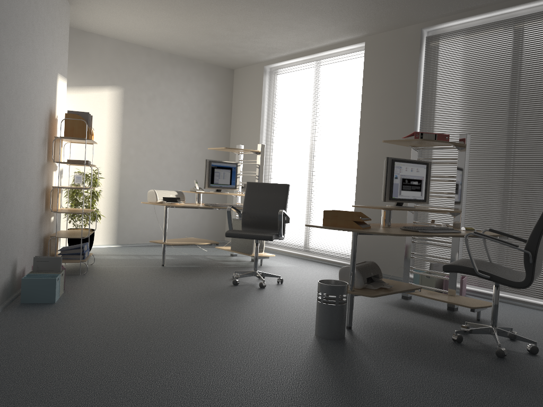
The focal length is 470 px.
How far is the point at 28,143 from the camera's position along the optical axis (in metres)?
3.98

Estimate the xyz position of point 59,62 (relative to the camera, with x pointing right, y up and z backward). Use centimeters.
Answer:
(-229, 152, -509)

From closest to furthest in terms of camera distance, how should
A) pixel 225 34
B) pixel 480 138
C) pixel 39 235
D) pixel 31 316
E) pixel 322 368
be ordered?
1. pixel 322 368
2. pixel 31 316
3. pixel 39 235
4. pixel 480 138
5. pixel 225 34

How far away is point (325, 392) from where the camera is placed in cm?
232

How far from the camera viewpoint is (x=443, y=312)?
4.09m

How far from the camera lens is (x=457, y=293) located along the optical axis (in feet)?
13.6

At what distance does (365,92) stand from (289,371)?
14.1 feet

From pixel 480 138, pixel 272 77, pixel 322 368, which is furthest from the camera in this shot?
pixel 272 77

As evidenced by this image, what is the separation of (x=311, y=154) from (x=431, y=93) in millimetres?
1971

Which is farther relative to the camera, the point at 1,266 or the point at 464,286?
the point at 464,286

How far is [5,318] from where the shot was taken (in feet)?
10.5

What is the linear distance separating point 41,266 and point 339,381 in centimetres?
270

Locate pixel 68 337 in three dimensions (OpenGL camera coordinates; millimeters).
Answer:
(-1248, -827, -2894)

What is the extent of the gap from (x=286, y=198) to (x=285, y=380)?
278cm

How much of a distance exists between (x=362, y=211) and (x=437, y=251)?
1095mm

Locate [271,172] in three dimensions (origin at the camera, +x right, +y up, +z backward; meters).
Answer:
(0.00, 0.50, -7.60)

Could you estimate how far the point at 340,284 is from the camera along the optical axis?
10.9ft

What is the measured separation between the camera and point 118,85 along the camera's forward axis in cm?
679

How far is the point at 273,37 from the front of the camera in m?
6.26

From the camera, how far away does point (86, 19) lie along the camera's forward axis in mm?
5984

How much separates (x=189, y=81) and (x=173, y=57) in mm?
431

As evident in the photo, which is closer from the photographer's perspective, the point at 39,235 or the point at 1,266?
the point at 1,266

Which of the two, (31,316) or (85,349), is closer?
(85,349)
